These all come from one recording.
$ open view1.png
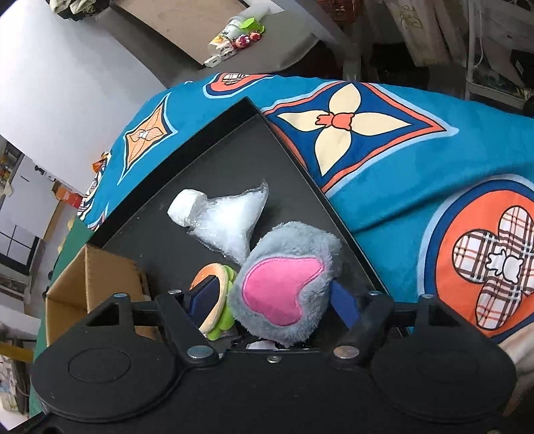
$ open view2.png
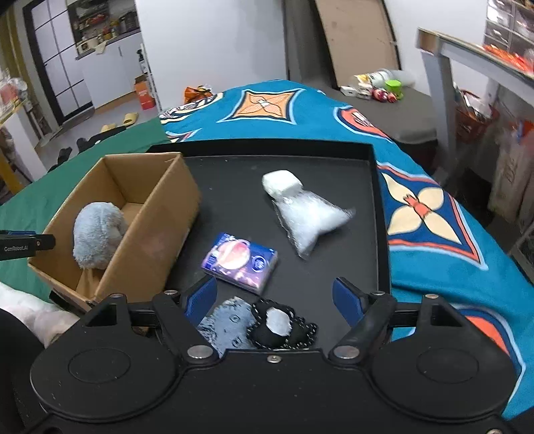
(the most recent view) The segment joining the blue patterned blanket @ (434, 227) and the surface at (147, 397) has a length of 33.9 cm.
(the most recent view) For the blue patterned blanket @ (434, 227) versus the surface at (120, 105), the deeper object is the surface at (120, 105).
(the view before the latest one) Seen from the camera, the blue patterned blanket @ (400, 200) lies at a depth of 18.7 cm.
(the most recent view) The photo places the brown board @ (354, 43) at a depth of 63.8 cm.
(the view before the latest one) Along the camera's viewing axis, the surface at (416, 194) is 18.1 cm out.
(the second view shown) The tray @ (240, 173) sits 37.4 cm from the camera.
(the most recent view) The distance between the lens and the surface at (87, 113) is 206.4 cm.
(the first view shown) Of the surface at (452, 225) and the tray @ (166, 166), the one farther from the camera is the tray @ (166, 166).
